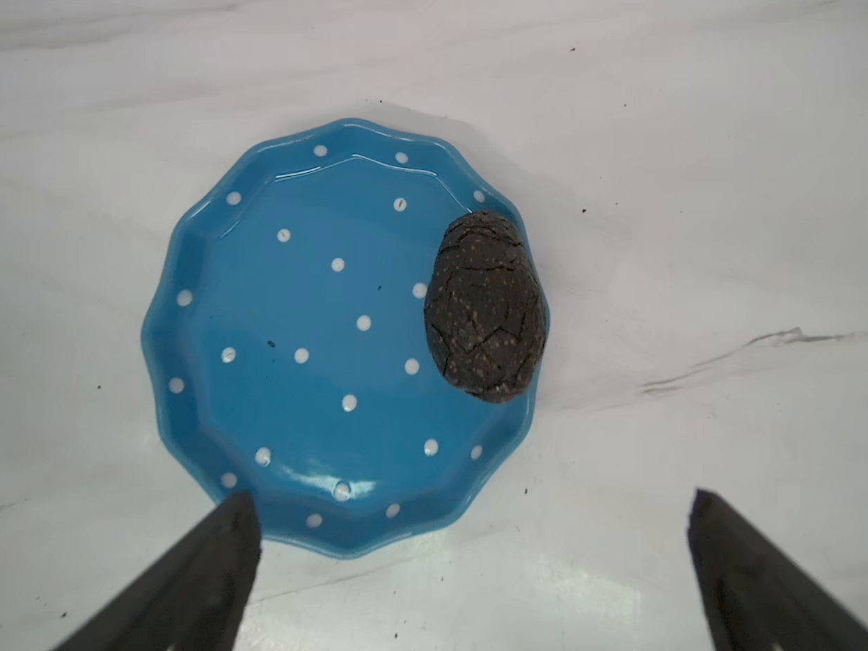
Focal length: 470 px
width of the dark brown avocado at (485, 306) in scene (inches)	2
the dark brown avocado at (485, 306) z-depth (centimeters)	19
